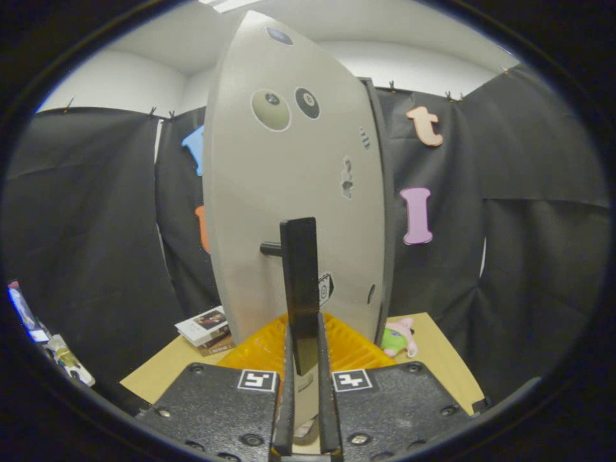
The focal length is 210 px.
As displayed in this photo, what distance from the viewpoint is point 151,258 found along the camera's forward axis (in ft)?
2.79

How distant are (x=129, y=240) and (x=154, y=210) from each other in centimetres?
24.0

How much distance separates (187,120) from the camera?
32.86 inches

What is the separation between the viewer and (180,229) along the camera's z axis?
90.4 centimetres

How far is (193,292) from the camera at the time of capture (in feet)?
3.12

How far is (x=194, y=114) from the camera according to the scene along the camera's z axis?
0.83 meters

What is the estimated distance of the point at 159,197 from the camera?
87.5cm

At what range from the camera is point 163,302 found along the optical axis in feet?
2.87

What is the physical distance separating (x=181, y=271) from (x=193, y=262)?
124mm

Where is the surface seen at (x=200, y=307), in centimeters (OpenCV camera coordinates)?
(-59.3, 48.3, 95.9)

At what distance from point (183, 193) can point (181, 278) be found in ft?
1.73

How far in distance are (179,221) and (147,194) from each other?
0.860 ft

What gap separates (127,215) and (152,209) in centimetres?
16.1

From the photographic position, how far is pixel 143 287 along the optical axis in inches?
30.64

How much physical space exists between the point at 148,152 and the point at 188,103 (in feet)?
1.45

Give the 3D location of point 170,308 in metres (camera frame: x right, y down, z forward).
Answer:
(-0.788, 0.514, 0.908)

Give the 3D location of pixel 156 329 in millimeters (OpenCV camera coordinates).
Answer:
(-847, 633, 782)

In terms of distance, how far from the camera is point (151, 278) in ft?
2.73
